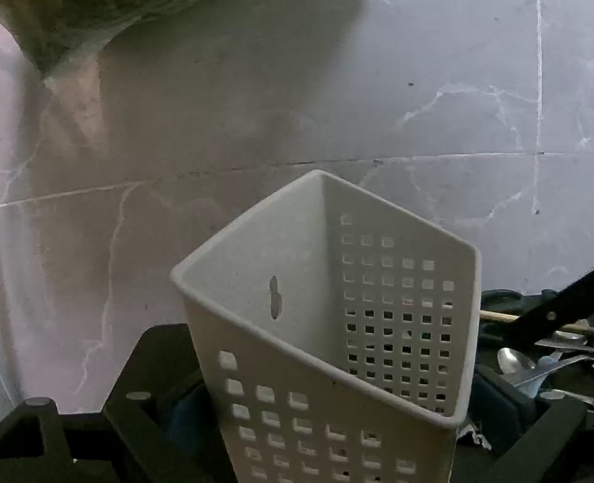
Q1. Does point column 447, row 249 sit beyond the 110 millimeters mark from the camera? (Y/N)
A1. Y

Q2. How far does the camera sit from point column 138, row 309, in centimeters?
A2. Around 42.8 centimeters

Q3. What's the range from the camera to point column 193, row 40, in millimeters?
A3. Around 332 millimeters

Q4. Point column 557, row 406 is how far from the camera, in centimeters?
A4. Around 8.3 centimeters

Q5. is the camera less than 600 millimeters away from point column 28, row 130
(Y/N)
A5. Y

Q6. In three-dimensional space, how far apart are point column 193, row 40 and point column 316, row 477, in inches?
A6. Around 12.6 inches

